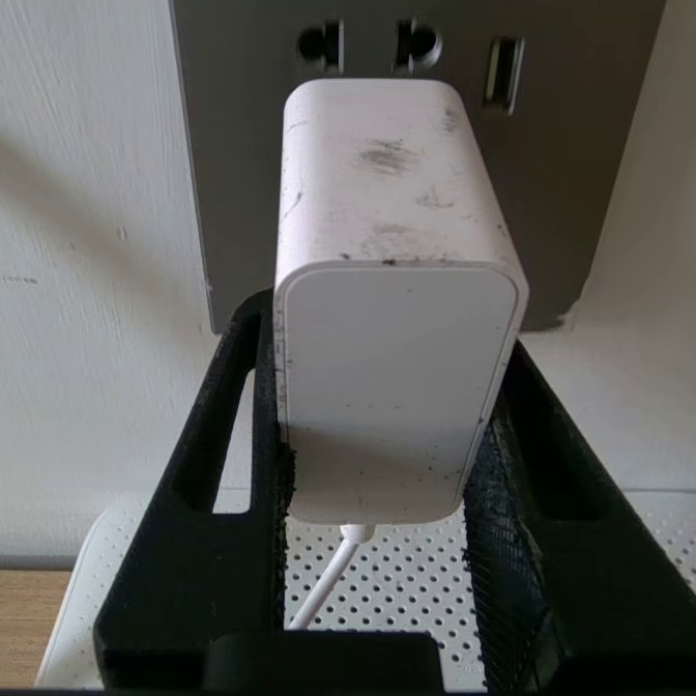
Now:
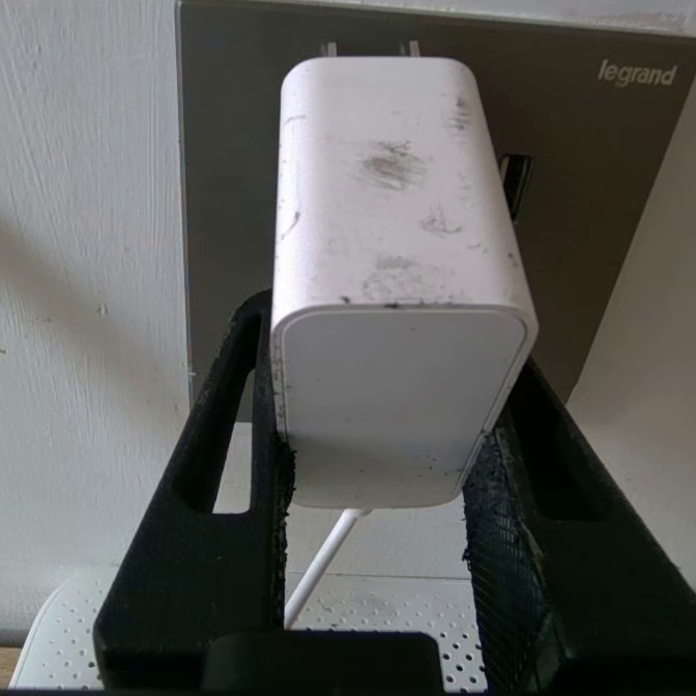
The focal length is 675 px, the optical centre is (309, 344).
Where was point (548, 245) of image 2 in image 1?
[545, 133]
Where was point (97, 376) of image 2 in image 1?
[123, 300]
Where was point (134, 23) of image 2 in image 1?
out of view
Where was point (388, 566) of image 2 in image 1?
hidden
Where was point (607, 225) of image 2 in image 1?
[603, 107]
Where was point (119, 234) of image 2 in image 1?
[130, 156]
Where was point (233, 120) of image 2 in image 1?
[224, 26]
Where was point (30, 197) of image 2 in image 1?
[44, 124]
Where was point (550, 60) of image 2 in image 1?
out of view
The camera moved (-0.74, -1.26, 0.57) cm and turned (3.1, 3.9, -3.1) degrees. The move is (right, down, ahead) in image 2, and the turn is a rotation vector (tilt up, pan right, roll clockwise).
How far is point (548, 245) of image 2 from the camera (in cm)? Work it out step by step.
Match in image 1: (545, 133)
Lens distortion: small
With the camera's turn undone = (545, 133) rotated by (-3.1, -3.9, 3.1) degrees = (501, 188)
Disparity in y = 188 - 245 = -57 px
Pixels from centre = 188 - 344 = -156 px
Depth = (focal length * move down - pixels from centre * move ahead) / disparity = (675 * (-1.26) - (-156) * 0.57) / (-57) = (-850.5 - (-88.92)) / (-57) = -761.58 / (-57) = 13.4 cm
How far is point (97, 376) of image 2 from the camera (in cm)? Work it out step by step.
Match in image 1: (123, 300)
Lens distortion: small
With the camera's turn undone = (123, 300) rotated by (-3.1, -3.9, 3.1) degrees = (75, 325)
Disparity in y = 325 - 376 = -51 px
Pixels from centre = 325 - 344 = -19 px
Depth = (focal length * move down - pixels from centre * move ahead) / disparity = (675 * (-1.26) - (-19) * 0.57) / (-51) = (-850.5 - (-10.83)) / (-51) = -839.67 / (-51) = 16.5 cm
